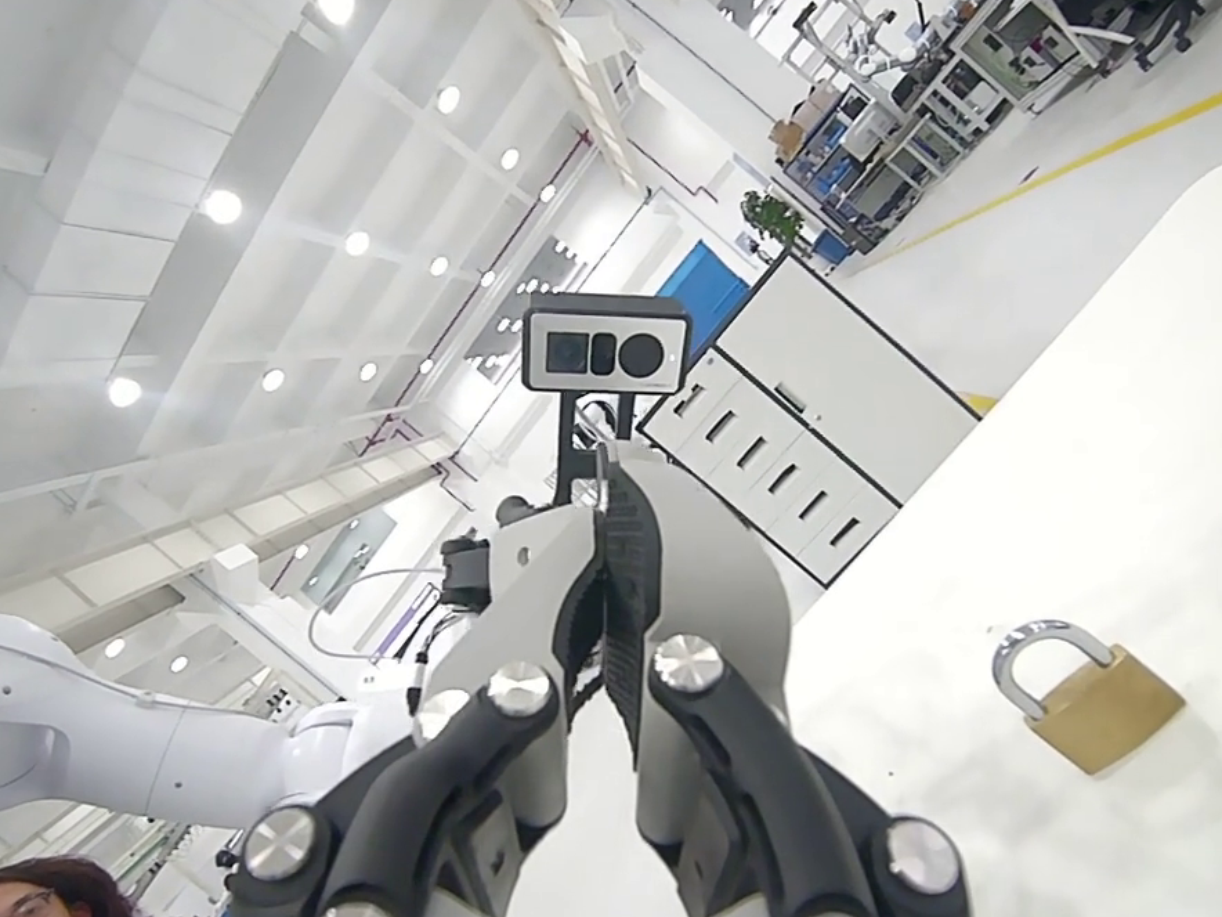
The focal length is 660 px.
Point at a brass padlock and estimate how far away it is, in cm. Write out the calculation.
Location: (1113, 706)
Edge pixels: (1041, 736), (1114, 646)
Apparent size = sqrt((1114 - 1041)^2 + (736 - 646)^2) = 116 px
True size: about 4.3 cm
Depth = focal length * true size / apparent size = 660 * 4.3 / 116 = 24.5 cm
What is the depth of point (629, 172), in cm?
623.1
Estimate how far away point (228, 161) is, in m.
3.669
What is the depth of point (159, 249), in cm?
353.0
